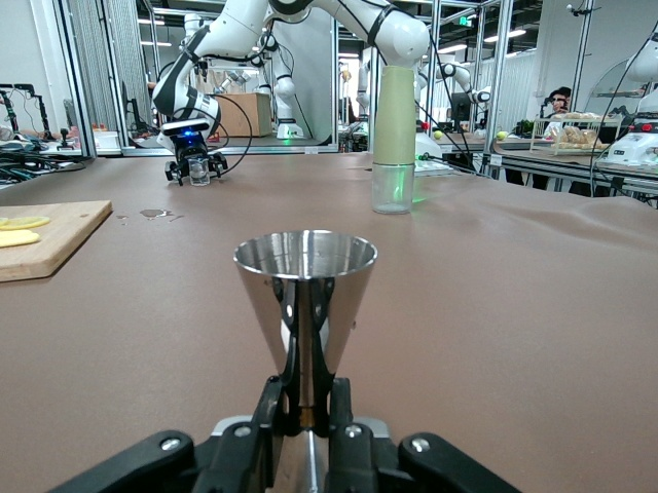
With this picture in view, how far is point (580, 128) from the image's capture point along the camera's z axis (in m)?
1.880

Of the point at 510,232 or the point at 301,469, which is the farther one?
the point at 510,232

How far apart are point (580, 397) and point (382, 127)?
518 mm

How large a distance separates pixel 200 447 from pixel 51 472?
11.6 centimetres

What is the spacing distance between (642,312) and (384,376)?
242 millimetres

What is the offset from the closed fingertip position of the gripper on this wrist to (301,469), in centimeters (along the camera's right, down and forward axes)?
(-0.3, 3.3, 0.8)

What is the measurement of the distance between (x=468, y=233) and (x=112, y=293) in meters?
0.444

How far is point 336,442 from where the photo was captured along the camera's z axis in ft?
0.368

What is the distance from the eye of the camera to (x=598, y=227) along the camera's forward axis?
581 millimetres

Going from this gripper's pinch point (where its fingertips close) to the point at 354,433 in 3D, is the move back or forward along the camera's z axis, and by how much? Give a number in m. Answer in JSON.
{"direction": "back", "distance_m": 0.048}

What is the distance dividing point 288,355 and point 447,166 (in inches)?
42.84

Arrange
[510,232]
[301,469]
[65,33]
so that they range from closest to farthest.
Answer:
[301,469] → [510,232] → [65,33]

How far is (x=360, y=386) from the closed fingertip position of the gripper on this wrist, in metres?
0.084

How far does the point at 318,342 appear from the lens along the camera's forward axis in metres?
0.120

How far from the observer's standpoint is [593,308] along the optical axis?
0.339m

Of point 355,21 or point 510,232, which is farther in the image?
point 355,21

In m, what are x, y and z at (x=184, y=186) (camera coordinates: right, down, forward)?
(-0.359, -0.157, 0.965)

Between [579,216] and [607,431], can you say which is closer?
[607,431]

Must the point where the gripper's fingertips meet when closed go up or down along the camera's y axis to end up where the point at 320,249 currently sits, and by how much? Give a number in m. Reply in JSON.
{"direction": "up", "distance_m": 0.063}

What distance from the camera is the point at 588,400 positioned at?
0.748ft

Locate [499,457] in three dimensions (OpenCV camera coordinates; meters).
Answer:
(0.080, 0.099, 0.190)

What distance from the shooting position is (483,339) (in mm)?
292

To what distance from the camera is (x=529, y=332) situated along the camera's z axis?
0.301m

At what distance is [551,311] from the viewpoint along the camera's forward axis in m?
0.333

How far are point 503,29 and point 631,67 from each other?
559 mm

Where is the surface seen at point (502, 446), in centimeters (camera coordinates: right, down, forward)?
(8.4, 9.7, 19.6)

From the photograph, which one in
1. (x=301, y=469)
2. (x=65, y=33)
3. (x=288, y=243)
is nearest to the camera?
(x=288, y=243)
